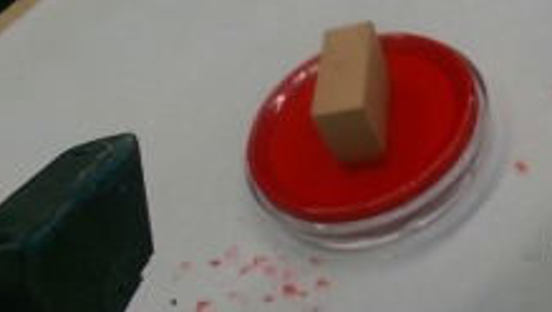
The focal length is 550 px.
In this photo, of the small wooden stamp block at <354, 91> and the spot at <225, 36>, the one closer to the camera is the small wooden stamp block at <354, 91>.
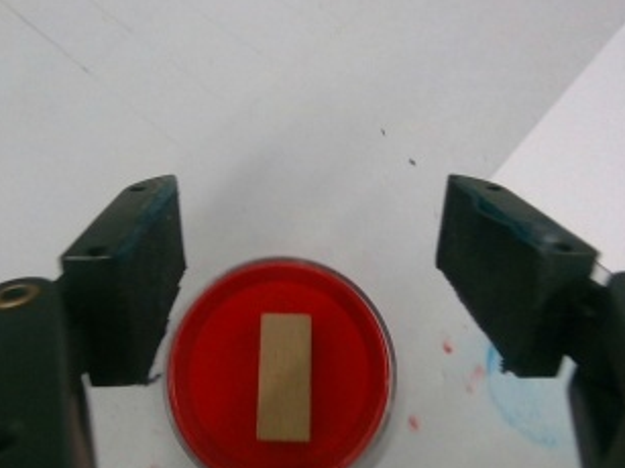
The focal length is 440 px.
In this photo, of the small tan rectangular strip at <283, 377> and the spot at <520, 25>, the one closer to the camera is the small tan rectangular strip at <283, 377>.
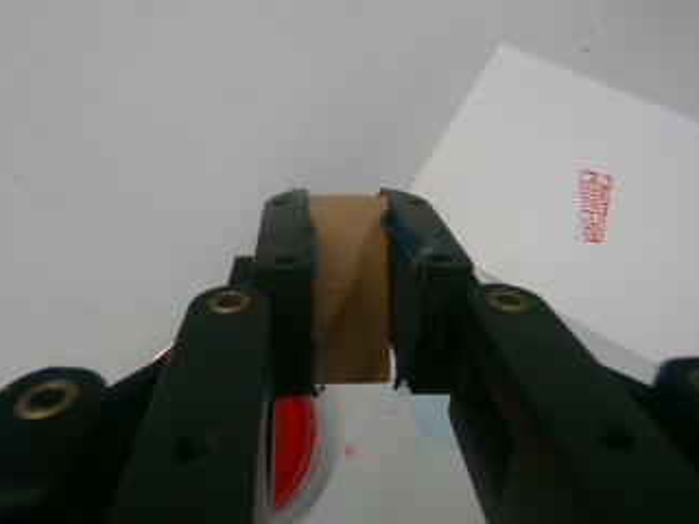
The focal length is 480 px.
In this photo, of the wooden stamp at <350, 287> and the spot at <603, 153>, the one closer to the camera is the wooden stamp at <350, 287>.
